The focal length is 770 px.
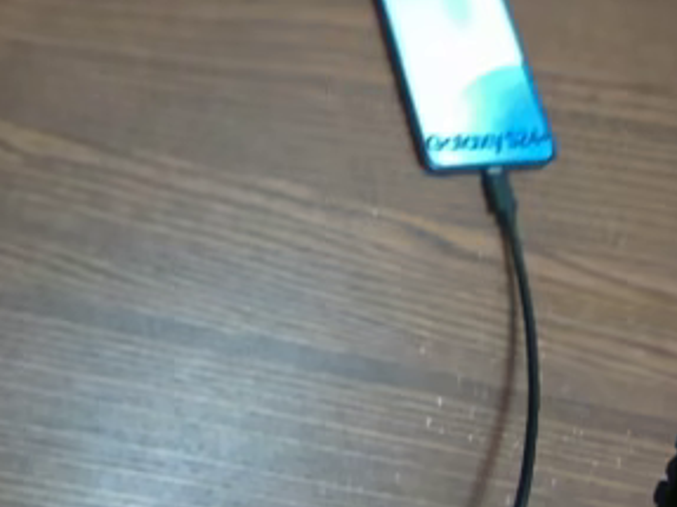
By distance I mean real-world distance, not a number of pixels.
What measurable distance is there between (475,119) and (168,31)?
0.511 feet

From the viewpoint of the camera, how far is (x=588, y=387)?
36.9 cm

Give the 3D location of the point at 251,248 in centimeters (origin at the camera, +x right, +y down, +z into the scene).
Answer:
(-3.8, -0.2, 33.0)

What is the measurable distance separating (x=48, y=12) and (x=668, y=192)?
0.331 metres

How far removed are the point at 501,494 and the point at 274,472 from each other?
0.326ft

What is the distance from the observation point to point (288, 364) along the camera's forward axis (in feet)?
1.047

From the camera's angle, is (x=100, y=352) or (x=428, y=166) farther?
(x=428, y=166)

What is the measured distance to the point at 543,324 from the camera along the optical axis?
37.2cm

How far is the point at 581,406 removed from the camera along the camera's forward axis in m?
0.365

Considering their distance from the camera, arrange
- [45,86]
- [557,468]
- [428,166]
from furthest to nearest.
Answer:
[428,166], [557,468], [45,86]

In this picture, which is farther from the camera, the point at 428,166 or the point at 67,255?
the point at 428,166

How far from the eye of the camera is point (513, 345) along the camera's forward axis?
14.24 inches

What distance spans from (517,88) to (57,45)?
0.754ft

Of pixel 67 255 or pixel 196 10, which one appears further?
pixel 196 10

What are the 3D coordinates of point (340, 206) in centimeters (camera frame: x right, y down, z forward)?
(0.0, -2.2, 35.3)

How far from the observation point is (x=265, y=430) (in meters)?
0.306

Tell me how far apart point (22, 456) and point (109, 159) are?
4.94 inches

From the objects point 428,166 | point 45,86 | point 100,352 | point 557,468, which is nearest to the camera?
point 100,352

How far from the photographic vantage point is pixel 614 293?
39.4 cm

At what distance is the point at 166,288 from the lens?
12.20 inches

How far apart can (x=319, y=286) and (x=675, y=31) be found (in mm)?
296

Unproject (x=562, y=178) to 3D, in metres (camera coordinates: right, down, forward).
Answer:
(0.114, -0.039, 0.407)

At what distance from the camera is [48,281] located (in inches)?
11.54
